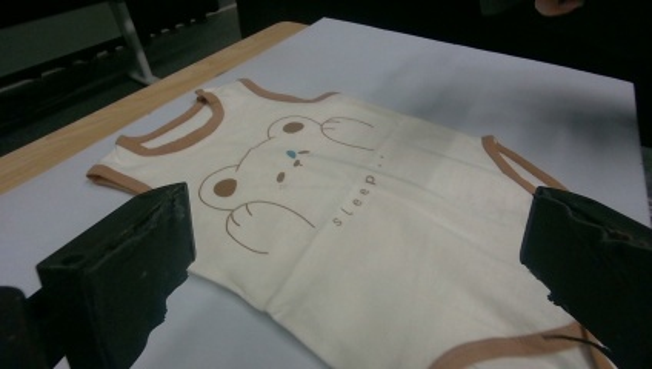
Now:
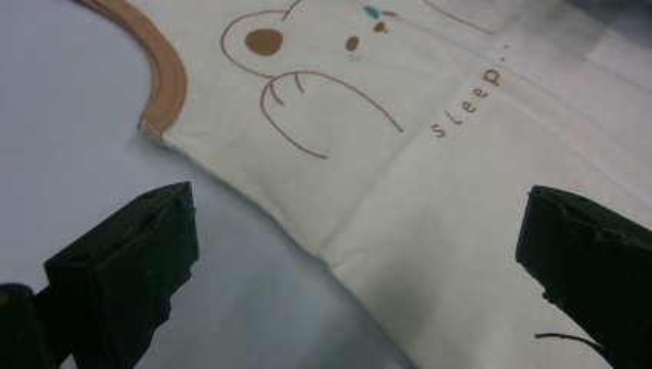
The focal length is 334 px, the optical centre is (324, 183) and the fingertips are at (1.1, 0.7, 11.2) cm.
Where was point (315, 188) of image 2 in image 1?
[261, 272]
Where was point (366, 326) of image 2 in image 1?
[297, 347]
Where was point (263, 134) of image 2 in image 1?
[228, 246]
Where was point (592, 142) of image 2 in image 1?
[437, 208]
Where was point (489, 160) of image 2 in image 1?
[370, 234]
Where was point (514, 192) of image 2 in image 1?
[386, 252]
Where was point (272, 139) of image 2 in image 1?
[234, 247]
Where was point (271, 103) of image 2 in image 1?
[232, 226]
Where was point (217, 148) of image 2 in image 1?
[201, 259]
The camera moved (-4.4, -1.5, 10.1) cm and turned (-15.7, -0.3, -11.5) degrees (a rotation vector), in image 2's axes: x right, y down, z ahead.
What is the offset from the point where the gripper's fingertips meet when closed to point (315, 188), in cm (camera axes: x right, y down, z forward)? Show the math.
In image 1: (261, 272)
Lens distortion: small
With the camera's turn undone = (261, 272) rotated by (15.7, 0.3, 11.5) degrees = (258, 165)
Parallax in x = 258 - 315 = -57 px
Pixels from centre = 258 - 324 = -66 px
Depth = (focal length * move right - pixels from centre * move ahead) / parallax = (334 * (-4.4) - (-66) * 10.1) / (-57) = (-1469.6 - (-666.6)) / (-57) = -803 / (-57) = 14.1 cm
Right of the camera = (x - centre x) * depth / focal length = (315 - 324) * 14.1 / 334 = -0.4 cm
Down from the camera = (y - centre y) * depth / focal length = (188 - 183) * 14.1 / 334 = 0.2 cm
Offset = (right, down, depth) - fingertips = (-0.4, 0.2, 14.1) - (1.1, 0.7, 11.2) = (-1.5, -0.5, 2.9) cm
Between the fingers? no
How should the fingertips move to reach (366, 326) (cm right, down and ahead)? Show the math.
In image 1: (297, 347)
Lens distortion: small
With the camera's turn undone = (297, 347) rotated by (15.7, 0.3, 11.5) degrees = (280, 238)
Parallax in y = 238 - 326 = -88 px
Pixels from centre = 238 - 183 = 55 px
Depth = (focal length * move down - pixels from centre * move ahead) / parallax = (334 * (-1.5) - 55 * 10.1) / (-88) = (-501 - 555.5) / (-88) = -1056.5 / (-88) = 12.0 cm
Right of the camera = (x - centre x) * depth / focal length = (366 - 324) * 12.0 / 334 = 1.5 cm
Down from the camera = (y - centre y) * depth / focal length = (326 - 183) * 12.0 / 334 = 5.1 cm
Offset = (right, down, depth) - fingertips = (1.5, 5.1, 12.0) - (1.1, 0.7, 11.2) = (0.4, 4.4, 0.8) cm
Between the fingers? no
